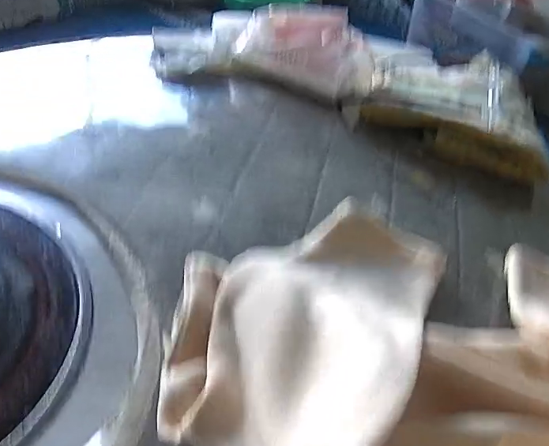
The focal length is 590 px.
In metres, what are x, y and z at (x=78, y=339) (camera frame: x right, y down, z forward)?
(-0.097, 0.054, 0.277)

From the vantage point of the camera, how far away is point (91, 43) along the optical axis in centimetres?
59.9

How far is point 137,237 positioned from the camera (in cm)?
34.7

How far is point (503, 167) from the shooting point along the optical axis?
0.517 metres

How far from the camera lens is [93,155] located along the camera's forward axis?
16.40 inches

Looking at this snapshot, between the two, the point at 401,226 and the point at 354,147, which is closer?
the point at 401,226

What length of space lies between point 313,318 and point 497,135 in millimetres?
358

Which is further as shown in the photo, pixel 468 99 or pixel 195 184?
pixel 468 99

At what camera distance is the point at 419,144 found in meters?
0.536

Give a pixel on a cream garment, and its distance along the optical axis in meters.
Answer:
(463, 388), 0.247 meters

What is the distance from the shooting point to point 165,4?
1.845m

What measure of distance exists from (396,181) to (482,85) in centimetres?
20.4

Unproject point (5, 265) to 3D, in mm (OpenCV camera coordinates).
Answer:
(-153, 18, 313)

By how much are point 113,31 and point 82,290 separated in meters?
1.460

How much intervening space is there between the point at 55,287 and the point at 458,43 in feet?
5.090

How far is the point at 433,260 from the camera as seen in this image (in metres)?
0.369

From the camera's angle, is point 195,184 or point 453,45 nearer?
point 195,184

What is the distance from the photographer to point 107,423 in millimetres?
238

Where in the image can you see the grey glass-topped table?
(272, 159)
